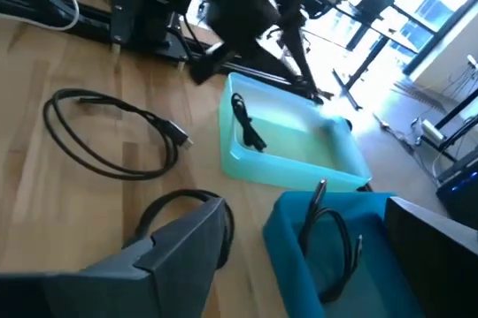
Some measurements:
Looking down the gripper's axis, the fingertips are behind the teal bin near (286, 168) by 30.5 centimeters.
